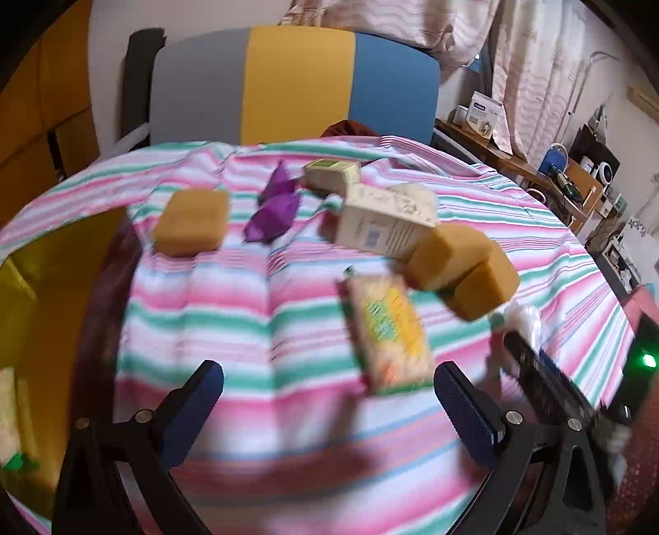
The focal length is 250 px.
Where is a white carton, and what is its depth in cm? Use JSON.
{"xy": [387, 226], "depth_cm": 22.4}
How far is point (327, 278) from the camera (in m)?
0.215
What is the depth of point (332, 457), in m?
0.129
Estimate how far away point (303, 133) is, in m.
0.778
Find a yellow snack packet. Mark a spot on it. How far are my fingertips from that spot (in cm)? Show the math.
Where the fingertips would meet: pixel (327, 353), depth ≈ 13.1 cm
Yellow snack packet: pixel (387, 333), depth ≈ 16.6 cm
Ahead = object depth − fingertip depth = 16.6 − 13.1 = 3.5 cm
Right of the fingertips ≈ 4.1 cm
Down from the fingertips ≈ -0.3 cm
Distance = √(ahead² + right² + down²) = √(3.5² + 4.1² + (-0.3)²) = 5.4 cm
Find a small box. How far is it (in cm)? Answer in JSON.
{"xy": [332, 175], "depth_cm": 27.6}
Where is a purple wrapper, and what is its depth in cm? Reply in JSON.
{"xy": [276, 210], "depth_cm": 21.8}
